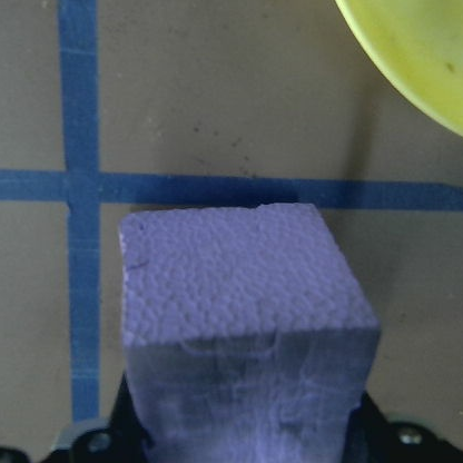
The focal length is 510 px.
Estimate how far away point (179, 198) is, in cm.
16.0
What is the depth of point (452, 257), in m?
0.18
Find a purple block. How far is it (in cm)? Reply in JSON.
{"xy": [244, 318], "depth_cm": 11.4}
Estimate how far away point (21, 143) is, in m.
0.15
